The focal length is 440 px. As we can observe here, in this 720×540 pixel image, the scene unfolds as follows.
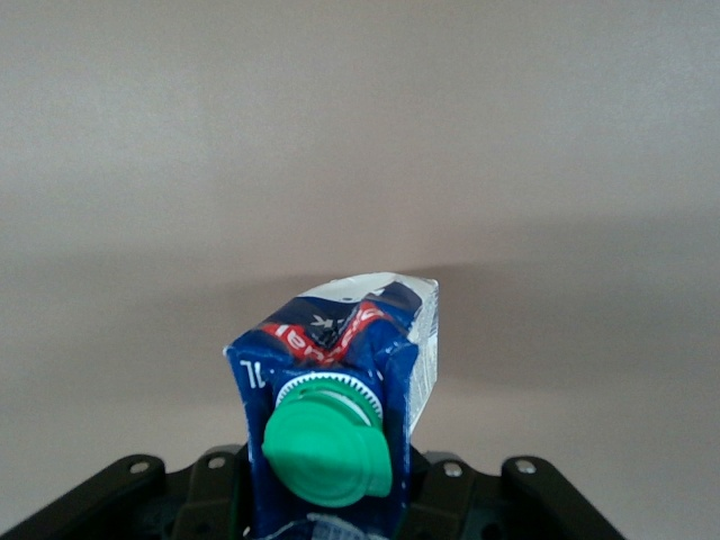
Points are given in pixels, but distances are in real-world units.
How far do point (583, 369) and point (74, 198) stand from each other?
1.346ft

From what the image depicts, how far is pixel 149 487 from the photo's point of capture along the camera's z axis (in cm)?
10.4

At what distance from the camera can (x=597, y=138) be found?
292 mm

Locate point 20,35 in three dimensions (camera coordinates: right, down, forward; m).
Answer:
(-0.237, -0.164, 0.300)

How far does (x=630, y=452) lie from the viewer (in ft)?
1.147

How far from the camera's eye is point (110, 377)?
36.4cm

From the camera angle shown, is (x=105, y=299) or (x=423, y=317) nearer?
(x=423, y=317)

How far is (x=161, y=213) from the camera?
1.067 ft

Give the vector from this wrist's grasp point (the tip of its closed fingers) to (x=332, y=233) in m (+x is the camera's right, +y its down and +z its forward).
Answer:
(-0.011, -0.088, 0.157)

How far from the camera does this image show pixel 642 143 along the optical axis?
0.954 ft

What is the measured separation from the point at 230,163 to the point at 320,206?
72mm

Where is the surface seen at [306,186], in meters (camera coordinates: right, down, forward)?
(-0.040, -0.061, 0.313)

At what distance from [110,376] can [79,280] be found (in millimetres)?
85

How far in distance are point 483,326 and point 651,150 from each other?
0.547 ft

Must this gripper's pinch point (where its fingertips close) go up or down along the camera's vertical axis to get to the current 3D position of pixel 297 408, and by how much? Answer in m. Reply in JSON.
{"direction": "up", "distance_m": 0.023}

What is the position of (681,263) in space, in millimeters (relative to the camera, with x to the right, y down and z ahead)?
(228, -6, 309)

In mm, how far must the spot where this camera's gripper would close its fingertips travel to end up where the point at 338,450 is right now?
51

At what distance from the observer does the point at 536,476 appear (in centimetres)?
10.0

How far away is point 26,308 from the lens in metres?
0.353

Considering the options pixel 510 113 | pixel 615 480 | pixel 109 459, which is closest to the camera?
pixel 510 113

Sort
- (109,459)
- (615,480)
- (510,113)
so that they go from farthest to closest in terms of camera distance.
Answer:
1. (109,459)
2. (615,480)
3. (510,113)

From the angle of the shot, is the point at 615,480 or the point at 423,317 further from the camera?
the point at 615,480

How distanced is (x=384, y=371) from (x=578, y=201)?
0.240 m

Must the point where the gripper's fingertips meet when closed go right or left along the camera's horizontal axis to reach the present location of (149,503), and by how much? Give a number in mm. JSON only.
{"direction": "left", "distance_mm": 39}

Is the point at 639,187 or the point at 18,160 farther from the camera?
the point at 18,160

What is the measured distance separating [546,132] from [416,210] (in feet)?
0.333

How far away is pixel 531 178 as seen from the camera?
0.301 m
